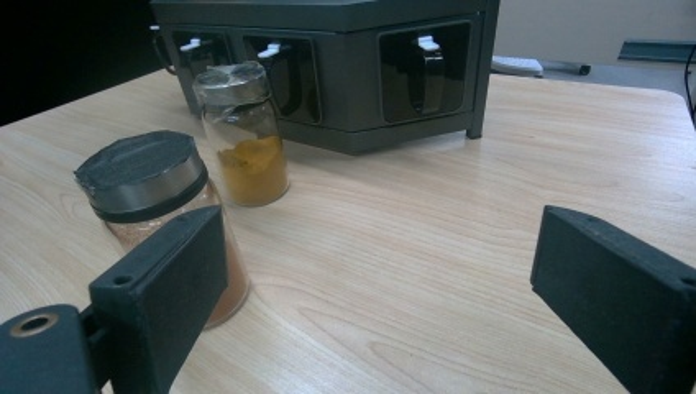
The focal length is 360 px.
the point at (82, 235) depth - 30.5 cm
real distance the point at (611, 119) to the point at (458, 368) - 36.3 cm
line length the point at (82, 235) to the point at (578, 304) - 35.9 cm
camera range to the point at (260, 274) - 24.3 cm
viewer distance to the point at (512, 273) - 22.8 cm
